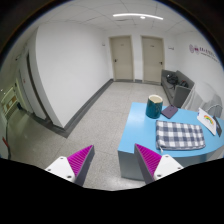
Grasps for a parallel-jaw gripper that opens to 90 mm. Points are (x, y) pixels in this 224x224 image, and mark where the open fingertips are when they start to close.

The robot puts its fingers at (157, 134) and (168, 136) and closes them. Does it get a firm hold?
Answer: No

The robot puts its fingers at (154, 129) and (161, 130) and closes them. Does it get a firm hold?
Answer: Yes

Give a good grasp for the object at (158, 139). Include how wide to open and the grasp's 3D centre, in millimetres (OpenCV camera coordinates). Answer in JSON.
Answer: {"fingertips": [[153, 133], [162, 134]], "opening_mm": 49, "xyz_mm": [234, 113, 394]}

